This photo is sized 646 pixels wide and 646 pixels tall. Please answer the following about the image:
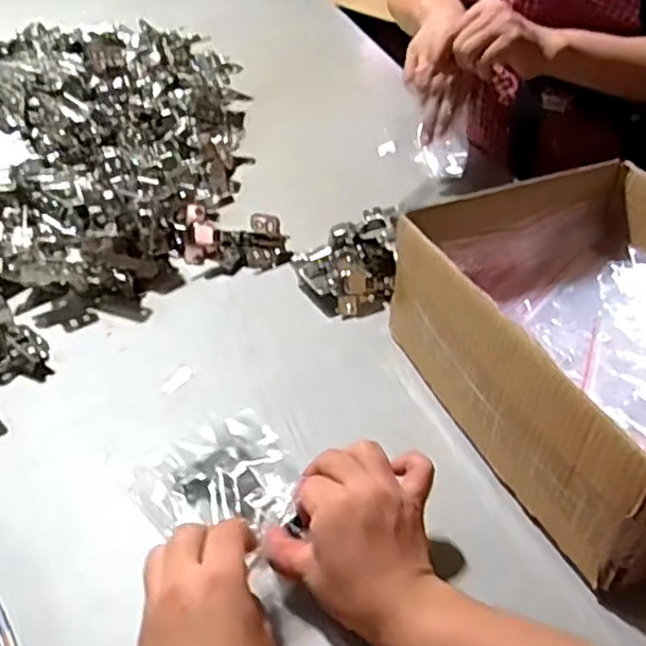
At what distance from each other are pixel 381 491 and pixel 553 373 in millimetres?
131

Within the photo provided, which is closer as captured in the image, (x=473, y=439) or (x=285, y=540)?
(x=285, y=540)

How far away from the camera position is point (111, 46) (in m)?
1.114

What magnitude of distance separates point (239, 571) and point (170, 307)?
1.171ft

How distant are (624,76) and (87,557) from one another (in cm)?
75.1

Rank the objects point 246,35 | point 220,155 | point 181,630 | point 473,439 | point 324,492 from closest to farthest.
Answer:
point 181,630 → point 324,492 → point 473,439 → point 220,155 → point 246,35

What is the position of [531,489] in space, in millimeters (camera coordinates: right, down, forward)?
(148, 118, 465)

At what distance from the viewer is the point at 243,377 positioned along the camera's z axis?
593 millimetres

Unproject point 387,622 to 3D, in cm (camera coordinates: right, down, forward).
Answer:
(3.7, 17.0, 37.6)

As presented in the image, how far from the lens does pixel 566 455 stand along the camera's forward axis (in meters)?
0.419

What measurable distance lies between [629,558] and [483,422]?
0.472ft

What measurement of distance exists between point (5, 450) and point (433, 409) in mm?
337

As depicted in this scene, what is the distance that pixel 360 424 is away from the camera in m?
0.554

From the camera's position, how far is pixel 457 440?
538mm

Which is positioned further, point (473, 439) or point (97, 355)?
point (97, 355)

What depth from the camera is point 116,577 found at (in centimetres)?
46.3

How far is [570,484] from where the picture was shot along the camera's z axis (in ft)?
1.384

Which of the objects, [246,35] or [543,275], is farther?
[246,35]

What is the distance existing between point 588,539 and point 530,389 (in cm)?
10.3

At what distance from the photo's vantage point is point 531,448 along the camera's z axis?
0.453 meters

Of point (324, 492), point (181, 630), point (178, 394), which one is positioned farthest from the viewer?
point (178, 394)

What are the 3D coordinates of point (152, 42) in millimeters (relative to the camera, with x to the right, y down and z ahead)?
(-255, -423, 1093)

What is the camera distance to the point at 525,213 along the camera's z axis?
2.105ft
